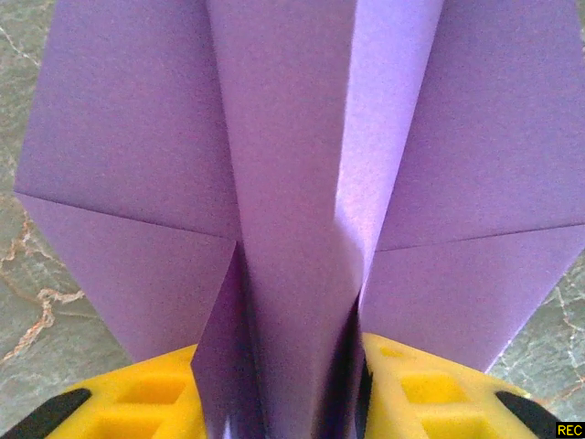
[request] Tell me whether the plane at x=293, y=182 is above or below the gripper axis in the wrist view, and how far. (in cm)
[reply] 4.7 cm up.
